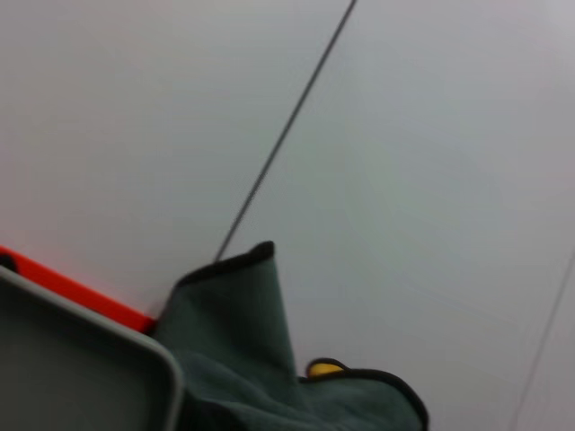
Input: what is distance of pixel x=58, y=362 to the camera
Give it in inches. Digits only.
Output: 5.9
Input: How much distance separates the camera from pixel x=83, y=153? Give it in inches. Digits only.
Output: 15.0
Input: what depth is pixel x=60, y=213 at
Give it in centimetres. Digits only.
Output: 37.3
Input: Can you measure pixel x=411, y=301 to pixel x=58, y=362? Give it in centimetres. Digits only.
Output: 40.0
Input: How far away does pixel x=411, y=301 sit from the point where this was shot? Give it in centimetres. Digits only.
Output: 50.4
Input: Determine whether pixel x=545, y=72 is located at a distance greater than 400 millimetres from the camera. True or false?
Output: true
